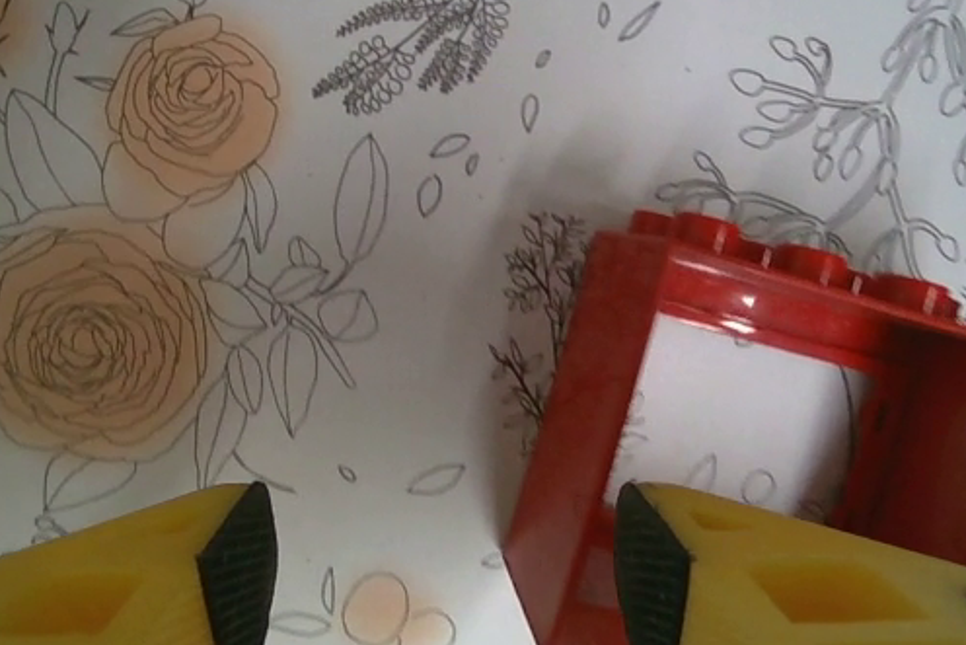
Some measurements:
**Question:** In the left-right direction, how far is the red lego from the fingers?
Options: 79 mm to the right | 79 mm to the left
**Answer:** 79 mm to the right

